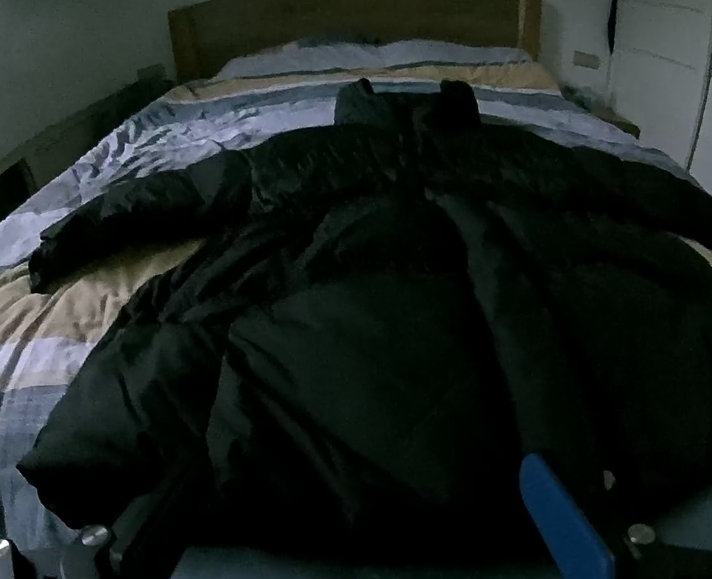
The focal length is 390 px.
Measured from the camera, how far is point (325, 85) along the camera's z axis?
1300mm

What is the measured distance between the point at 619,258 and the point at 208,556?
0.379 m

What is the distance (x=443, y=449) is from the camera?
0.544 ft

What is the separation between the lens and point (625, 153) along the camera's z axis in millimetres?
738

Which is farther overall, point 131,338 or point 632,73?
point 632,73

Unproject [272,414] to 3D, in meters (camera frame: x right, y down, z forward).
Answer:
(-0.042, 0.061, 0.186)

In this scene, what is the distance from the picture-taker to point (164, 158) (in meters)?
0.773

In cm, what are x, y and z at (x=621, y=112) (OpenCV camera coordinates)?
(144.6, -104.7, 166.5)

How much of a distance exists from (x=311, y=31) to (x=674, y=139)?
1.795 m

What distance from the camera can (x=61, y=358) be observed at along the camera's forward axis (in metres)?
0.321

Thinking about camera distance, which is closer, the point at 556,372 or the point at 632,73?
the point at 556,372

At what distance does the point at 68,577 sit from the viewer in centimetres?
4.6

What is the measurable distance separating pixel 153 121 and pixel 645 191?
1.370m

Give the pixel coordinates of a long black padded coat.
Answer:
[373,307]

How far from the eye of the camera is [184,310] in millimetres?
295

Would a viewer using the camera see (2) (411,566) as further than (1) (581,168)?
No

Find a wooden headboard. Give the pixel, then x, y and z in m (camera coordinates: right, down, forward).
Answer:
[354,19], at (-0.020, -1.340, 1.607)

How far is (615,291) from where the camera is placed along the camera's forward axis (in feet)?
0.811

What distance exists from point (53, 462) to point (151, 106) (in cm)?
147.7

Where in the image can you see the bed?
(21, 320)
